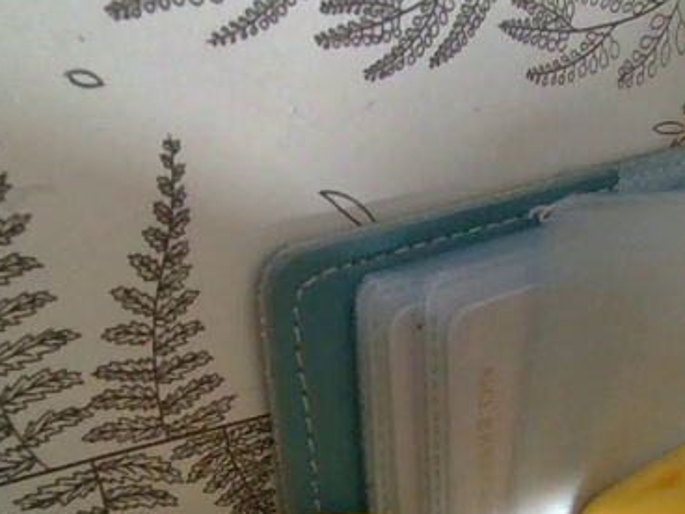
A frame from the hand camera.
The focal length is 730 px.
Operator: Say the depth of the surface at (542, 297). Report lengths in cm. Just the number.
Robot: 9.9
Operator: Say the depth of the surface at (177, 15). Report lengths in cm. Just the number.
Robot: 7.1
Operator: Say the depth of the surface at (555, 349). Report lengths in cm. Just the number.
Robot: 10.2
Operator: Say the depth of the surface at (414, 358). Report lengths in cm. Just the number.
Robot: 8.9
Operator: Say the depth of the surface at (77, 179). Report lengths in cm. Just the number.
Robot: 6.9
Operator: Say the depth of the surface at (164, 464). Report lengths in cm. Just the number.
Robot: 8.1
Operator: Depth of the surface at (296, 73) from the viewer (cm)? Just the number.
Robot: 7.9
